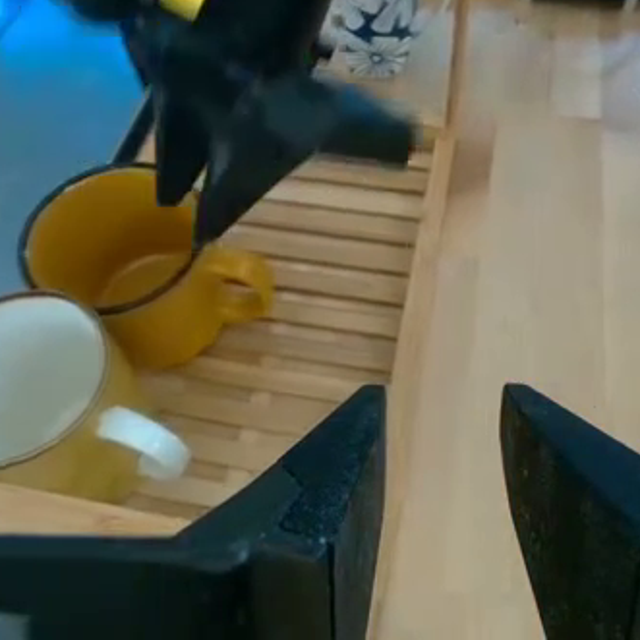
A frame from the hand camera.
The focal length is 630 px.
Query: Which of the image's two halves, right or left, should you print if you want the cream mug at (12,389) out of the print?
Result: right
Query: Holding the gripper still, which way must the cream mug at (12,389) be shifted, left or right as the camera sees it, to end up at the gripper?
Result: right
